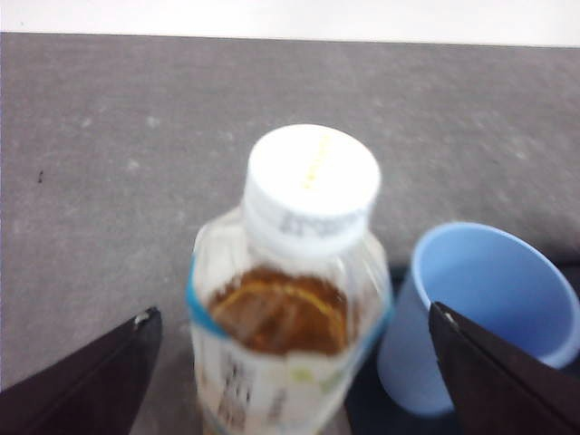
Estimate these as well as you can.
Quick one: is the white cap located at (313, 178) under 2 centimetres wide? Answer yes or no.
no
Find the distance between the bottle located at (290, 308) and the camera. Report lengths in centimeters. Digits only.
11.6
